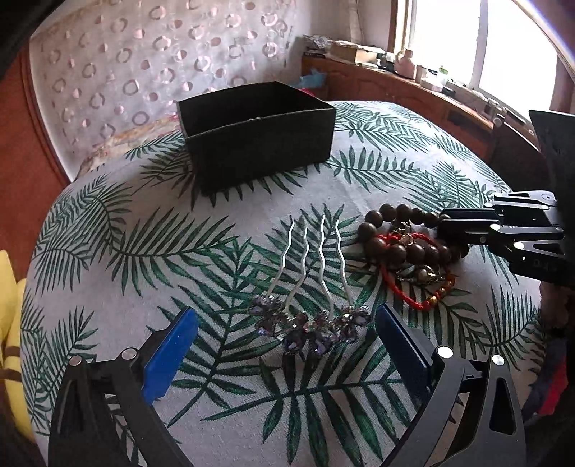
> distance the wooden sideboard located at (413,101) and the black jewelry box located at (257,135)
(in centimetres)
About 138.4 centimetres apart.
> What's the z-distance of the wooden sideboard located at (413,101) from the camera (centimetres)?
Its depth is about 96.7 centimetres.
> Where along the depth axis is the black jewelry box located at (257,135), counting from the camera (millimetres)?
It's 151 millimetres away.
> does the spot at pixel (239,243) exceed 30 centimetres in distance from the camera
no
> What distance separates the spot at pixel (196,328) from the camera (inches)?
Depth: 4.2 inches.
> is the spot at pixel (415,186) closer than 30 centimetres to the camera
yes
